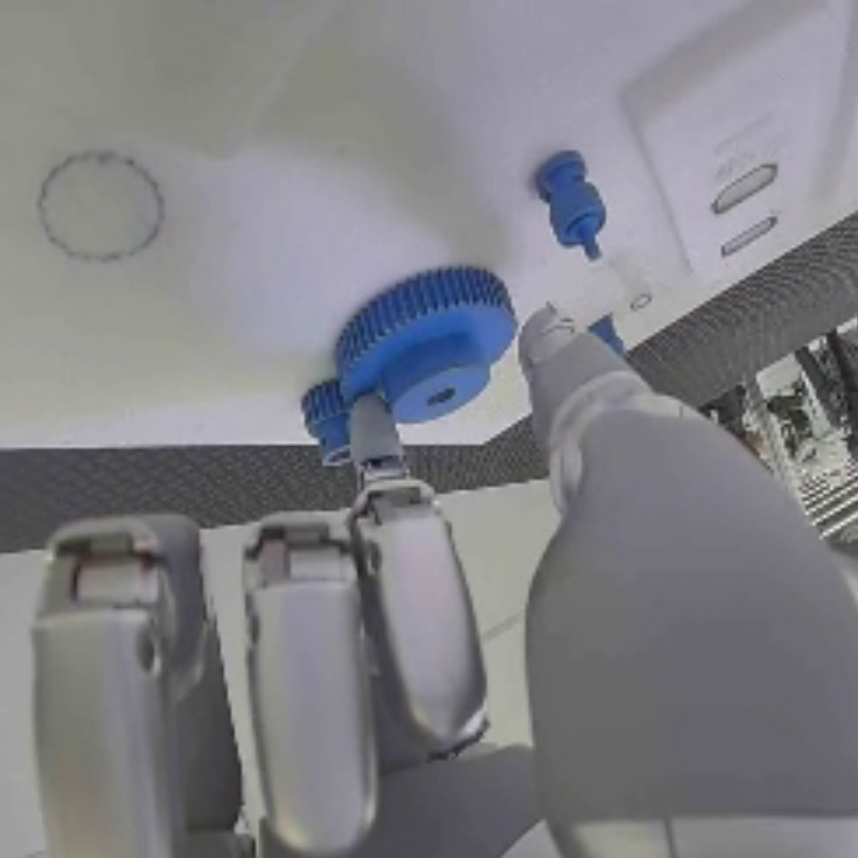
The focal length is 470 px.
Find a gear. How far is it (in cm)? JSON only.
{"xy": [421, 337], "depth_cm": 13.8}
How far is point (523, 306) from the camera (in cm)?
17.1
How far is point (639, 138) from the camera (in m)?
0.105
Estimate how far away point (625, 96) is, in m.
0.094
